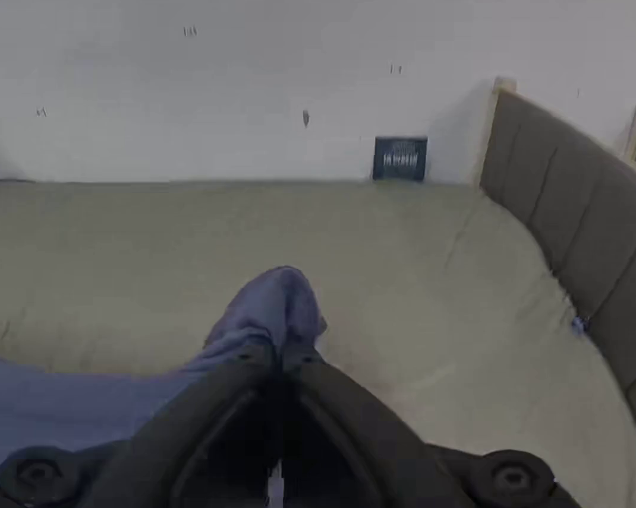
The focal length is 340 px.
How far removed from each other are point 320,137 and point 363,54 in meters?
0.294

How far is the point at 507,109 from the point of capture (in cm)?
81.7

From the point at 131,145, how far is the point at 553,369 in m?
1.291

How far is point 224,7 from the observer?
0.744 meters

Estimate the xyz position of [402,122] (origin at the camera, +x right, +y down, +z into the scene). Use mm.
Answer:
(277, -408, 999)

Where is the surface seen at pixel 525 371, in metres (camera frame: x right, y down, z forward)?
(0.352, 0.212, 0.494)

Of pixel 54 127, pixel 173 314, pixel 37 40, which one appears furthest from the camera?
pixel 54 127

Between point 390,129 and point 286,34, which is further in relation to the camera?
point 390,129

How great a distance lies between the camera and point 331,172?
110.0cm

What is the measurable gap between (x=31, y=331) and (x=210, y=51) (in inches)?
34.10

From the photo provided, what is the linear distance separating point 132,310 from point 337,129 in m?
0.781

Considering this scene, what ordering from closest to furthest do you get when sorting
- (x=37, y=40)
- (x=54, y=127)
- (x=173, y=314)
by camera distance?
(x=173, y=314) < (x=37, y=40) < (x=54, y=127)

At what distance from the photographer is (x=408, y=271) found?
0.705 metres

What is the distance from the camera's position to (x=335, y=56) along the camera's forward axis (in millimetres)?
860

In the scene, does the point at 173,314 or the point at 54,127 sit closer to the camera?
the point at 173,314

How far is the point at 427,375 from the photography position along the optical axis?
51.7cm

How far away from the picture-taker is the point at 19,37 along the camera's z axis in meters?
0.679

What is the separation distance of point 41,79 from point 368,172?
122.1 cm

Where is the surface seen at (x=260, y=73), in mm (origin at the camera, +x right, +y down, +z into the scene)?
(-163, -526, 878)

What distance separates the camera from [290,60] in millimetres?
860

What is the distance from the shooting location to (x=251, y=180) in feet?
3.582

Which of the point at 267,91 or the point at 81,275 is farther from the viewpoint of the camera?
the point at 267,91

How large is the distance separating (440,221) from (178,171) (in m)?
0.851
